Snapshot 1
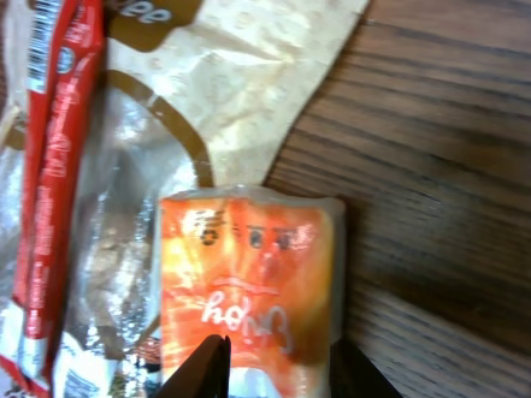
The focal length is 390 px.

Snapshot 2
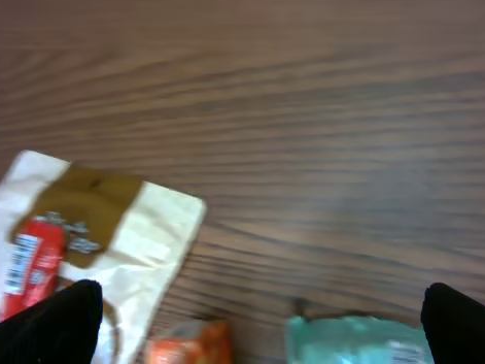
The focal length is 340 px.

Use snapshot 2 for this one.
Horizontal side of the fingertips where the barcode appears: left
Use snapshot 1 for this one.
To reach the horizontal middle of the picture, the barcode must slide right.
